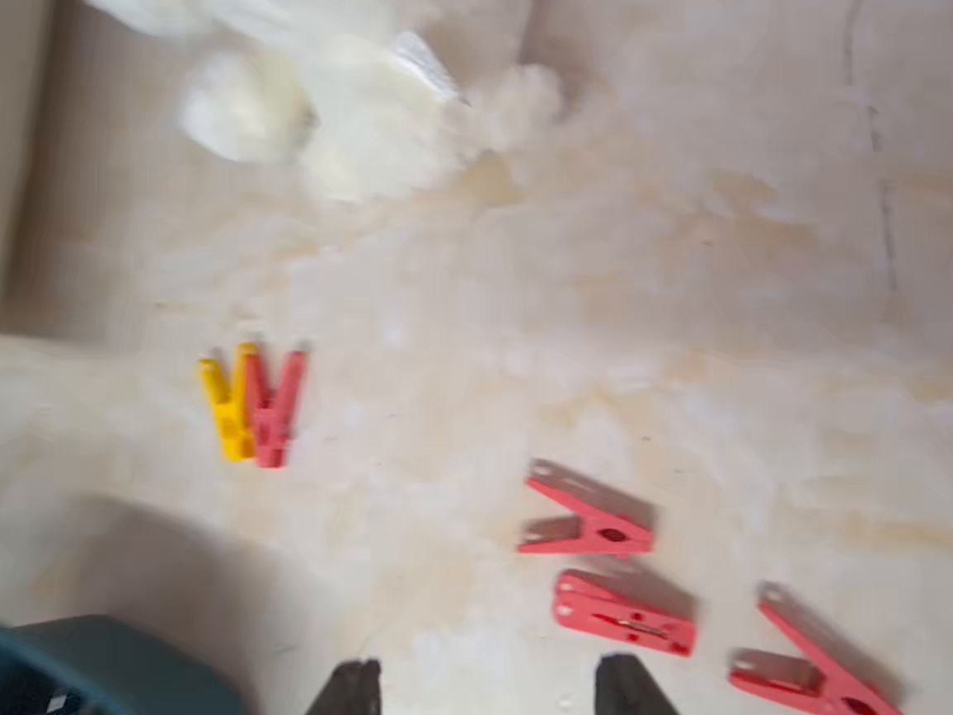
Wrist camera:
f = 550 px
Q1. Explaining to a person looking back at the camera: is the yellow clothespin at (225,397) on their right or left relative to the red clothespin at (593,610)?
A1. right

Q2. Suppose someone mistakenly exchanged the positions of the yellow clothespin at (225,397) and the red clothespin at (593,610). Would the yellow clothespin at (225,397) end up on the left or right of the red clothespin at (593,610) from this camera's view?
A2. right

